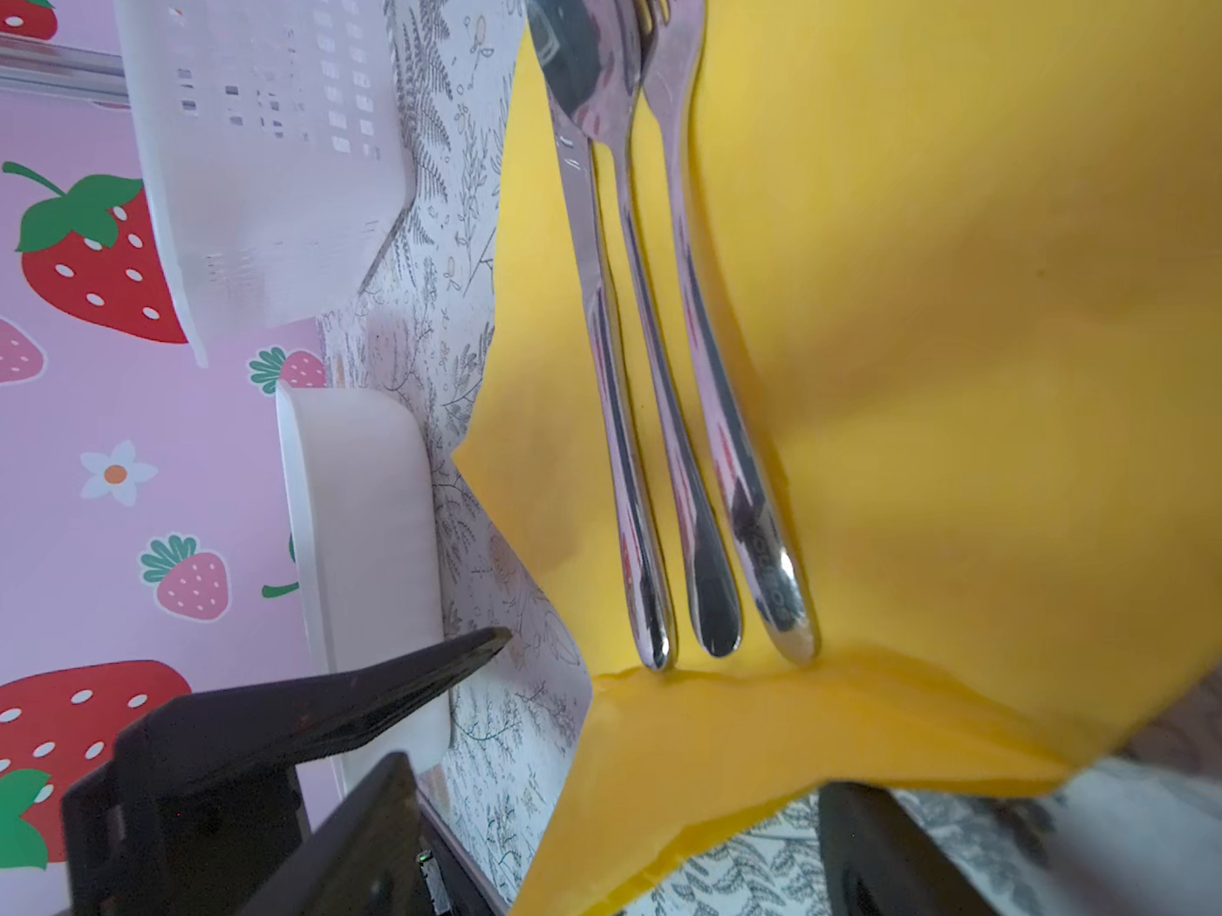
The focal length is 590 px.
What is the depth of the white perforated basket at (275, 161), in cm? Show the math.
True size ≈ 11.2 cm
Edges: (139, 153), (396, 109)
Apparent size = √((396 − 139)² + (153 − 109)²) = 261 px
Distance from the camera = focal length × true size ÷ apparent size = 590 × 11.2 ÷ 261 = 25.3 cm
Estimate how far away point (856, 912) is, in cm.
8.1
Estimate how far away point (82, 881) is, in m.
0.130
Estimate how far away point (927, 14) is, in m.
0.081
